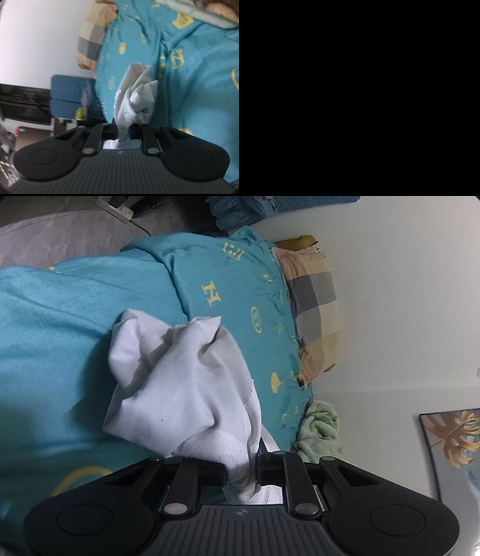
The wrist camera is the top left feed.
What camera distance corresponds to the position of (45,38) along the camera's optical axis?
1.01 metres

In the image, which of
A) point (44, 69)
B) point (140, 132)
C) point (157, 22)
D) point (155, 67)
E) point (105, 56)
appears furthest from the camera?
point (44, 69)

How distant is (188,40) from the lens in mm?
214

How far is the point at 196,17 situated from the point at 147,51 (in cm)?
20.6

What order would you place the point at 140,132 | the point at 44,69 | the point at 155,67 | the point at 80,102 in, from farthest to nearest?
the point at 80,102 → the point at 44,69 → the point at 155,67 → the point at 140,132

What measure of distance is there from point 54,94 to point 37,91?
1.280ft

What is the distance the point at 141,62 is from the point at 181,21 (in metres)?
0.21

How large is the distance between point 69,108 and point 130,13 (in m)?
1.48

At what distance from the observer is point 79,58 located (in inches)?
45.13

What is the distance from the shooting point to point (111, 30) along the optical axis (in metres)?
0.73

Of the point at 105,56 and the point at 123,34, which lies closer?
the point at 123,34

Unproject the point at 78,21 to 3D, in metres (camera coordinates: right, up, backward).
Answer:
(-0.508, 0.847, -1.037)

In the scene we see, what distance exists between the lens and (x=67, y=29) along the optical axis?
105.4 cm

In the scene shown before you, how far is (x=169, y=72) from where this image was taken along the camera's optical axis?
0.845 ft

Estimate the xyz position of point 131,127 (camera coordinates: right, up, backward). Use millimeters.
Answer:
(10, -32, -101)

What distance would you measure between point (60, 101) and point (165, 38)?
158.0 cm

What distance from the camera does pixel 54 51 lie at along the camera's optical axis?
1149 mm

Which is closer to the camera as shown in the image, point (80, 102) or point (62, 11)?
point (62, 11)

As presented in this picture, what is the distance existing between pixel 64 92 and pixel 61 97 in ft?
0.32

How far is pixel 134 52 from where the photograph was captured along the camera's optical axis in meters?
0.45

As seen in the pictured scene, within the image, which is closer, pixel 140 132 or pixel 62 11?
pixel 140 132

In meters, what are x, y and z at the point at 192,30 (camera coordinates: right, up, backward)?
(0.173, 0.153, -0.198)

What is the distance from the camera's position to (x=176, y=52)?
0.24m
